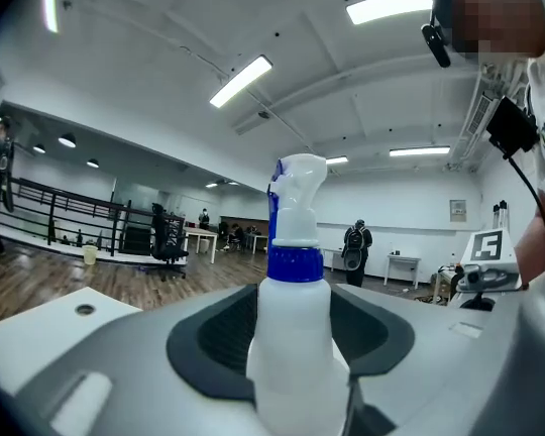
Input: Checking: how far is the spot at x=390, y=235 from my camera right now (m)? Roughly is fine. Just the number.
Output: 3.0
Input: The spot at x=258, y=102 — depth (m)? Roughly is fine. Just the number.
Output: 1.9
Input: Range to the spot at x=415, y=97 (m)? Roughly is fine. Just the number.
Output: 1.3
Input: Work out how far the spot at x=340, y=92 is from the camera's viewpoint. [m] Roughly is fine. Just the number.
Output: 1.8
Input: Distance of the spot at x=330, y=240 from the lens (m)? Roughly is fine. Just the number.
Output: 4.0
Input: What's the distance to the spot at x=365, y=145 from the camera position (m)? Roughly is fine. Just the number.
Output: 2.7
